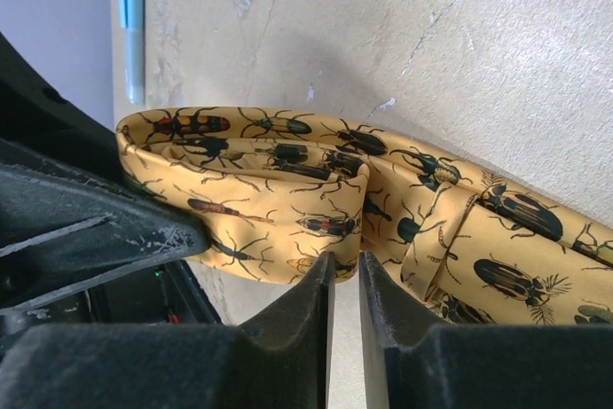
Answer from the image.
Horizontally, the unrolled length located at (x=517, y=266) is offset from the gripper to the right.
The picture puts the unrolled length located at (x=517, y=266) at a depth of 12cm.
